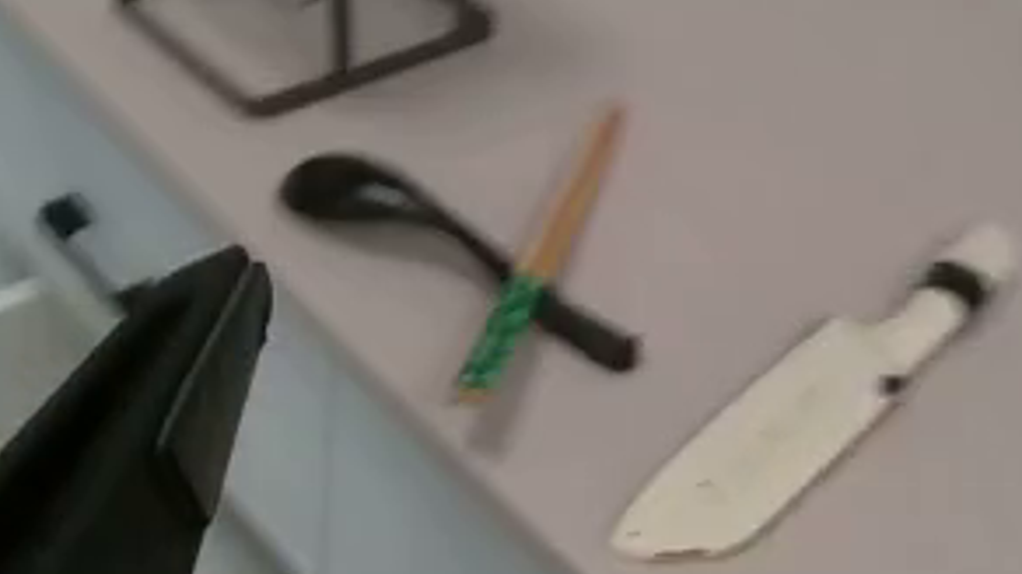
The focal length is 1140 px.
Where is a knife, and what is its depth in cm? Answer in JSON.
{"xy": [785, 428], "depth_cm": 42.6}
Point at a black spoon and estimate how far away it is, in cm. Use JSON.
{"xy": [341, 187], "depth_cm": 45.5}
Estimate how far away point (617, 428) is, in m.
0.424
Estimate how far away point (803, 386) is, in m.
0.442
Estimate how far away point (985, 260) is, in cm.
51.4
